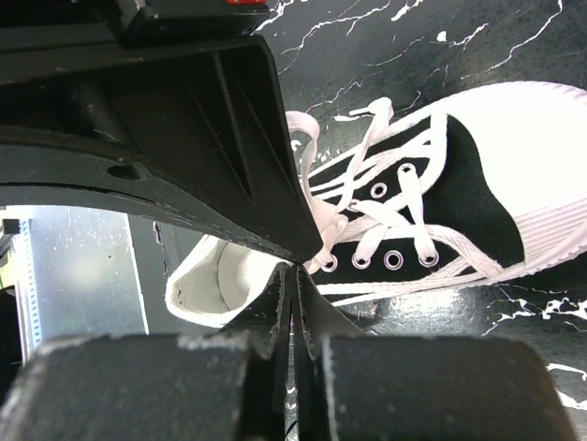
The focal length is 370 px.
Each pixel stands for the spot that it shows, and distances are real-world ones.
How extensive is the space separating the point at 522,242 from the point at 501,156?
3.6 centimetres

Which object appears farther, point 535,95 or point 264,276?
point 264,276

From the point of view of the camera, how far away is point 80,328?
506 millimetres

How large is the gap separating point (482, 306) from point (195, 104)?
17.4cm

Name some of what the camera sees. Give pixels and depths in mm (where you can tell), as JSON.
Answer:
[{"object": "shoe", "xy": [498, 154], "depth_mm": 152}, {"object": "lace", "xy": [367, 248]}]

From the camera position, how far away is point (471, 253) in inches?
5.97

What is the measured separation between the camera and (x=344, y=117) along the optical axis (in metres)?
0.247

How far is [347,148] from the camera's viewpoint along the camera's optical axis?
0.802 feet

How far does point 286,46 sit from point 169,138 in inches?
8.20

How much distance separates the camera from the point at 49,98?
0.077m

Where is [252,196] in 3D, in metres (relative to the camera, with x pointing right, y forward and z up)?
(-0.014, 0.122, 0.008)

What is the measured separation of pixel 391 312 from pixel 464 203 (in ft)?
0.306

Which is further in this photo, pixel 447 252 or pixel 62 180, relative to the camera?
pixel 447 252

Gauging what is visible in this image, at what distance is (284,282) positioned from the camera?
117 mm

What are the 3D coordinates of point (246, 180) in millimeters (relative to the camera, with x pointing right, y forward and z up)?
(-15, 121, 13)

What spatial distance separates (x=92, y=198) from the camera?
4.06 inches

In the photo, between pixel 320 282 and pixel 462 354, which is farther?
pixel 320 282

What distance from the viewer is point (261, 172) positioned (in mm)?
128
